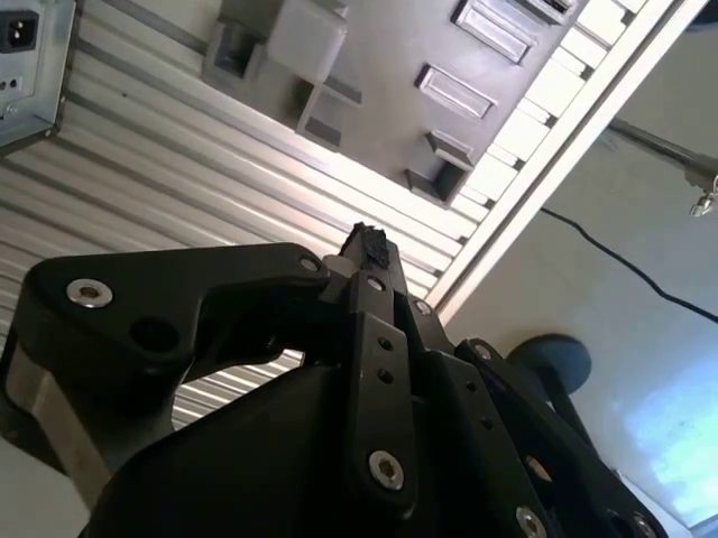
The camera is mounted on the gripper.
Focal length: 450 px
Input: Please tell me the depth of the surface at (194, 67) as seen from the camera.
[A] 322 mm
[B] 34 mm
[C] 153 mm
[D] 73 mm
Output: A
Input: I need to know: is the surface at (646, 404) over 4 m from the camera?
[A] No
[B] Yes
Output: A
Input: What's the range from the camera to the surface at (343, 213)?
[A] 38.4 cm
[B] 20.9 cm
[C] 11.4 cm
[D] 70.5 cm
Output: A
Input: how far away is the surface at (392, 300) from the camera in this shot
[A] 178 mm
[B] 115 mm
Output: B
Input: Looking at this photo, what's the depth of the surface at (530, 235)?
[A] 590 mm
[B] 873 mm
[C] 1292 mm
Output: C
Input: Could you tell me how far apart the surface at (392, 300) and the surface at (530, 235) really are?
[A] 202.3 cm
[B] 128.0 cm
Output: B
